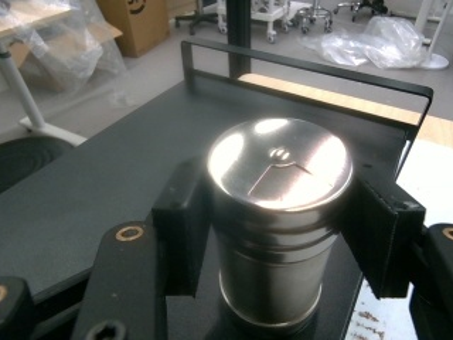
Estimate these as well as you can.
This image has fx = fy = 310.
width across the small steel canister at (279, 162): 0.030 metres.
